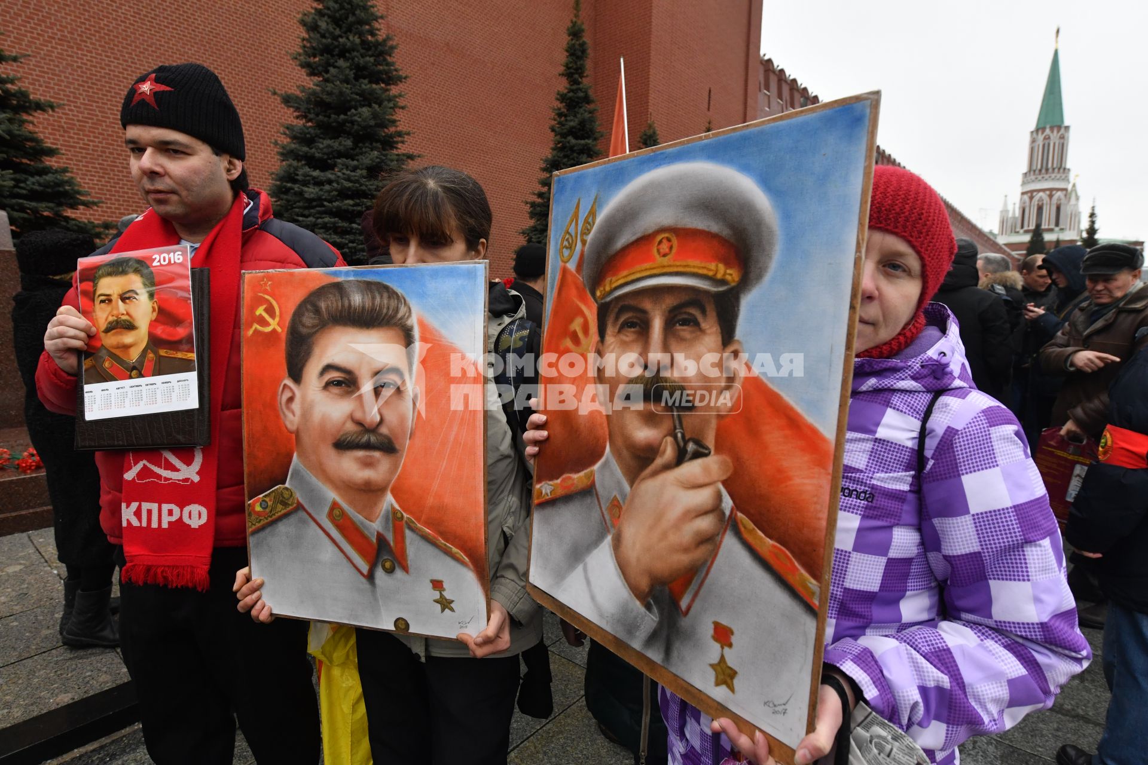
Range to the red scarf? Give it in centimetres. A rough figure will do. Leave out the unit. 120
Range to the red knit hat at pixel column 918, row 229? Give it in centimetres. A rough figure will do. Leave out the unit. 85
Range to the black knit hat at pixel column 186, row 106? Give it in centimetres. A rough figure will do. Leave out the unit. 121
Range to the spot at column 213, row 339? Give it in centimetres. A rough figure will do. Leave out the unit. 122
